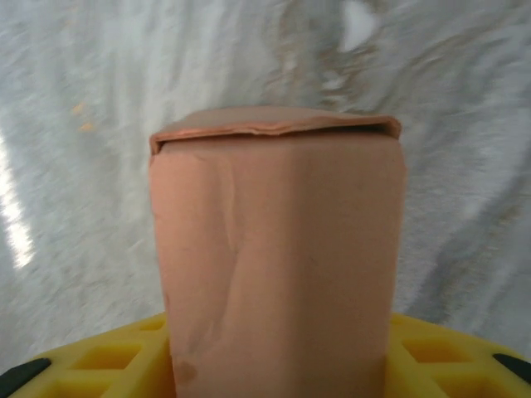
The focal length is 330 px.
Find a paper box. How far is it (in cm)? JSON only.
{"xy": [277, 201], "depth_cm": 5.3}
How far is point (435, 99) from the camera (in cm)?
16.8
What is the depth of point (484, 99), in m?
0.176
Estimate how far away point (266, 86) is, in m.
0.146
